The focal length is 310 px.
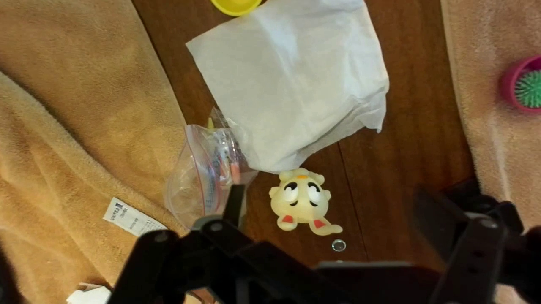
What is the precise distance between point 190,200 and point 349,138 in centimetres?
20.7

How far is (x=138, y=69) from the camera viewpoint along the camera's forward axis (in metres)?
0.362

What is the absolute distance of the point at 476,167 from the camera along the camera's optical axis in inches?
14.78

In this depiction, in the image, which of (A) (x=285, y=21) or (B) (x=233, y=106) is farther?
(B) (x=233, y=106)

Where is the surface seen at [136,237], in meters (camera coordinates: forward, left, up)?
(0.429, 0.188, -0.116)

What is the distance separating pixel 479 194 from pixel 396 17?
0.229 metres

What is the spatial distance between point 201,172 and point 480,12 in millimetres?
330

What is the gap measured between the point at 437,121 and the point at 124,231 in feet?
1.395

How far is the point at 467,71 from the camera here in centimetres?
34.1

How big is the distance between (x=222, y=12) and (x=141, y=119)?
160 millimetres

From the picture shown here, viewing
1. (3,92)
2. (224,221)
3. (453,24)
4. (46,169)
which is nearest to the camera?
(224,221)

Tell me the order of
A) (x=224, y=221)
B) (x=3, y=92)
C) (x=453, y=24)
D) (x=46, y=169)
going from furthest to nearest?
(x=46, y=169), (x=3, y=92), (x=453, y=24), (x=224, y=221)

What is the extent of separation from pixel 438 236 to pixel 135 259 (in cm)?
12.1

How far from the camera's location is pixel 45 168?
0.395m

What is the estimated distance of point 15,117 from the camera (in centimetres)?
37.3

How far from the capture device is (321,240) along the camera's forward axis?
426 mm

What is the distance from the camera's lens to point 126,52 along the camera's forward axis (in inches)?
14.03

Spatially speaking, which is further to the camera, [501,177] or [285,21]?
[501,177]

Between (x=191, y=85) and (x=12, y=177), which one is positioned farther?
(x=12, y=177)

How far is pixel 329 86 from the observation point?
34.2 centimetres

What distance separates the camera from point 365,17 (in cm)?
32.5

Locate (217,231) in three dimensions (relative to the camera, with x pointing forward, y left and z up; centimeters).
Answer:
(11.3, 2.0, -2.8)

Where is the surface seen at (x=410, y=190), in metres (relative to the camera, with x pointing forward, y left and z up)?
(0.395, -0.175, -0.046)
